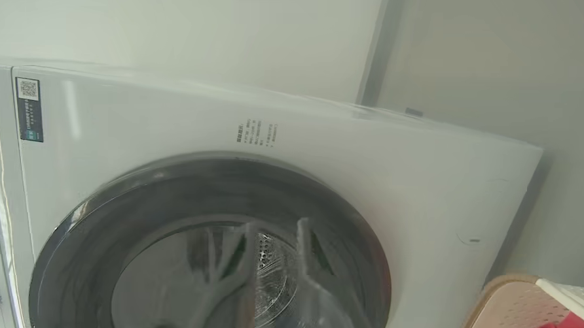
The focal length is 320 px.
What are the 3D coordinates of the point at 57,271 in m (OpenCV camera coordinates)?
(-0.264, 0.120, 0.335)

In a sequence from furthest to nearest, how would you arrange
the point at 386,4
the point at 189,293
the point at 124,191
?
the point at 386,4
the point at 189,293
the point at 124,191

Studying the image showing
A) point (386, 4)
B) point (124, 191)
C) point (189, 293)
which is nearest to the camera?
point (124, 191)

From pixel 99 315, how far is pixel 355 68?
86.5cm

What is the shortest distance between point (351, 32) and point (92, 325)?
0.90m

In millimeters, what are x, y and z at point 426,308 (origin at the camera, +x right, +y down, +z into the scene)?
(225, 242, 524)

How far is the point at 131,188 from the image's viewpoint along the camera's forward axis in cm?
32.0

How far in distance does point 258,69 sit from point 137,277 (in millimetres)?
658

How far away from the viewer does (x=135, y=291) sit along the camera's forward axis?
0.40 meters

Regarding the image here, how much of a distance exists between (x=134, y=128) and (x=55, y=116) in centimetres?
7.9

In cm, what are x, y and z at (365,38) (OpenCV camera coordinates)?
(20.4, -35.0, 95.8)

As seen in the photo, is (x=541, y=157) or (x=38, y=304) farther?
(x=541, y=157)

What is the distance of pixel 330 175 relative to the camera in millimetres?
403

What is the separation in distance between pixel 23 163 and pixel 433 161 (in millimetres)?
487

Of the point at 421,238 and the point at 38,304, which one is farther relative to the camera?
the point at 421,238

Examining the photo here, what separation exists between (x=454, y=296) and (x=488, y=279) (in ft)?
0.20

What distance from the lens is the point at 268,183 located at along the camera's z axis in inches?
13.31

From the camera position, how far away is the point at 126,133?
34.4cm

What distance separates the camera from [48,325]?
13.31 inches

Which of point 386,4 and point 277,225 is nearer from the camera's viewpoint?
point 277,225

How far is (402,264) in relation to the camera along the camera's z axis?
0.48 meters

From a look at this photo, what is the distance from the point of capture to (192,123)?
0.35m

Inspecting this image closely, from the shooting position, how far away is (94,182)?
34.8 cm
